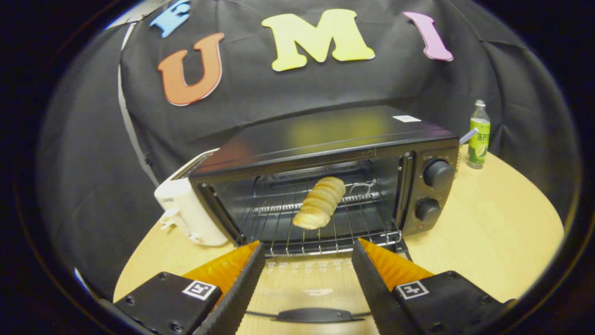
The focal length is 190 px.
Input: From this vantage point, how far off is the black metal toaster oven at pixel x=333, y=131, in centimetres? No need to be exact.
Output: 23 centimetres
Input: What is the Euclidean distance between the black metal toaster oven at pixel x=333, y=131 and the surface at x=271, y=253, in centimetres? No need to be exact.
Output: 22 centimetres
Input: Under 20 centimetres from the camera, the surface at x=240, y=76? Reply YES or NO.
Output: NO
